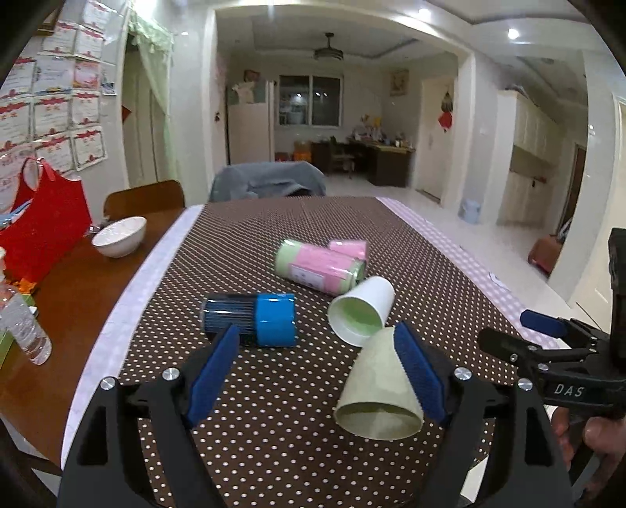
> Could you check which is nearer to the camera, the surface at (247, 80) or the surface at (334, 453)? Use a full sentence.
Looking at the surface at (247, 80) and the surface at (334, 453), what sits nearer the lens is the surface at (334, 453).
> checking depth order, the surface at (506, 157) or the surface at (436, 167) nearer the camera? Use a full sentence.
Between the surface at (506, 157) and the surface at (436, 167), the lens is nearest to the surface at (506, 157).
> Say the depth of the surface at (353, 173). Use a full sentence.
The distance from the camera to the surface at (353, 173) is 4.50 m.
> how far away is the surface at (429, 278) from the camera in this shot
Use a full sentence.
Looking through the camera, the surface at (429, 278) is about 0.42 m away.
